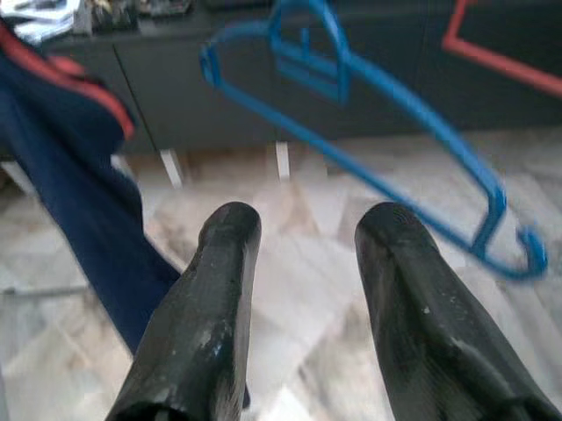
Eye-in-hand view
- Pick the nearer of the spot at (38,331) and the spot at (171,176). Tell me briefly.
- Pretty sure it's the spot at (38,331).
- Where along the depth axis is the spot at (335,246), counting from the camera? Tell me briefly.
- Its depth is about 1015 mm.
- Are the camera and the spot at (169,214) separated by more than 3000 mm?
- no
